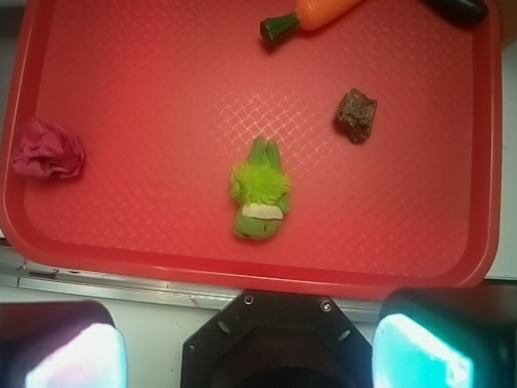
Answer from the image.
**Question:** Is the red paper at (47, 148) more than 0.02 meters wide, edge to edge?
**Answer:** Yep.

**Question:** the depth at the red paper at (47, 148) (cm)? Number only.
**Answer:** 25.7

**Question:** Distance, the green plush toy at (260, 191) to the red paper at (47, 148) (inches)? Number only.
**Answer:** 6.6

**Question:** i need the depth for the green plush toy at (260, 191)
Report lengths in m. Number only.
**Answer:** 0.265

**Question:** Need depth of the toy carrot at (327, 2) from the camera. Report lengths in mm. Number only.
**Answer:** 274

